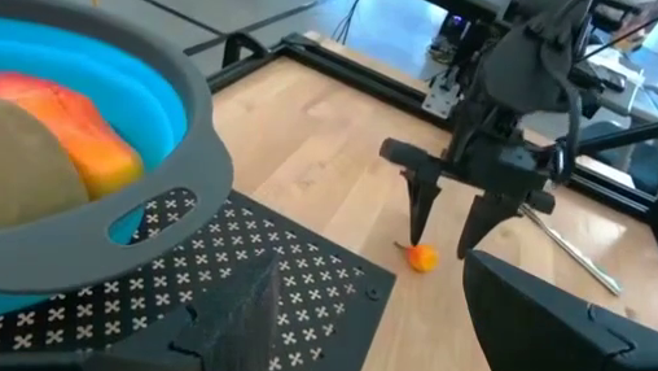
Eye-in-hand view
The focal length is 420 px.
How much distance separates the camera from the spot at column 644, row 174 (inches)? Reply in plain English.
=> The distance from the camera to the spot at column 644, row 174 comes out to 60.8 in.
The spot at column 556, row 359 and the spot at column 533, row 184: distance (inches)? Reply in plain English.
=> Measured in 3D, the distance from the spot at column 556, row 359 to the spot at column 533, row 184 is 12.9 in.
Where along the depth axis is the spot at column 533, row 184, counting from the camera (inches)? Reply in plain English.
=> As far as I can tell, the spot at column 533, row 184 is 14.3 in from the camera.
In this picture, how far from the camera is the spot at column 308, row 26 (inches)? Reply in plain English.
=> The camera is separated from the spot at column 308, row 26 by 136.8 in.
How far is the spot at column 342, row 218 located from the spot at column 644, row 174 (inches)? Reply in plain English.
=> The segment joining the spot at column 342, row 218 and the spot at column 644, row 174 has a length of 61.7 in.
